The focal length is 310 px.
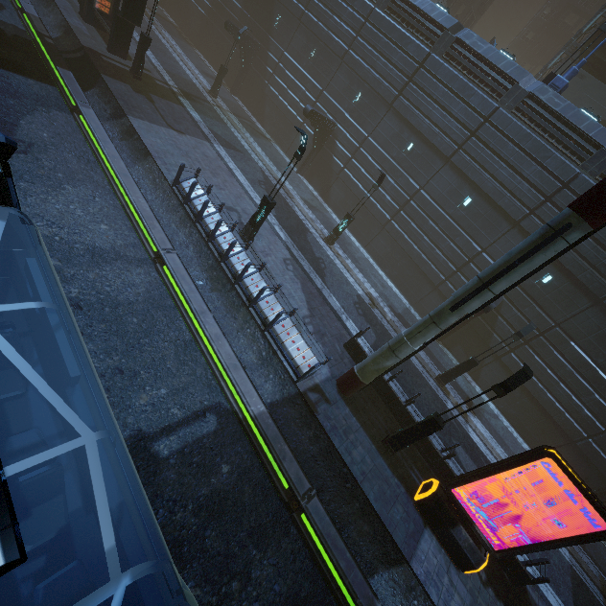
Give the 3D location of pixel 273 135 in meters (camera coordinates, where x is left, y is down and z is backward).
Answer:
(2.75, -15.81, -28.97)

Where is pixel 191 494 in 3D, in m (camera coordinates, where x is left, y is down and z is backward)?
(2.93, 5.03, -8.08)

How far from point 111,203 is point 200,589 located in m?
13.6

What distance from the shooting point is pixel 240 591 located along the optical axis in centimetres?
742

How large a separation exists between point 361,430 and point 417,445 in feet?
9.94

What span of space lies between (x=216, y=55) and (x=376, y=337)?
34.5m

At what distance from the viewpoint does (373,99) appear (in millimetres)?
22836

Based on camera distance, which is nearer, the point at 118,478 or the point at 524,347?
the point at 118,478

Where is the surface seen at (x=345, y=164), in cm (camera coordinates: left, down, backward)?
(-345, -1118, -2473)

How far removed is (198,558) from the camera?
289 inches

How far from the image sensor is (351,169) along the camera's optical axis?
80.1 ft

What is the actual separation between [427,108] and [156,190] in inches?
712

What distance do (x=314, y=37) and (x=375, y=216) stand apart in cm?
1573

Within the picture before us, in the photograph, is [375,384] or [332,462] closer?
[332,462]

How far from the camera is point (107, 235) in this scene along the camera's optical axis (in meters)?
11.8

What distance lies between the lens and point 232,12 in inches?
1186

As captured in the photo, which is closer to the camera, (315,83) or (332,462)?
(332,462)

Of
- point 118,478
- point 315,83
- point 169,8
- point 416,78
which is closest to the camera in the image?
point 118,478

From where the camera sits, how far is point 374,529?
9.74 m

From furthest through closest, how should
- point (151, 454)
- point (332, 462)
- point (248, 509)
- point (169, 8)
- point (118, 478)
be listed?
point (169, 8) > point (332, 462) > point (248, 509) > point (151, 454) > point (118, 478)

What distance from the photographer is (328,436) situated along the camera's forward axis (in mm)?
10600

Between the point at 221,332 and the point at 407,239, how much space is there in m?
16.5

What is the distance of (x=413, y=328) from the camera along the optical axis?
1021 centimetres
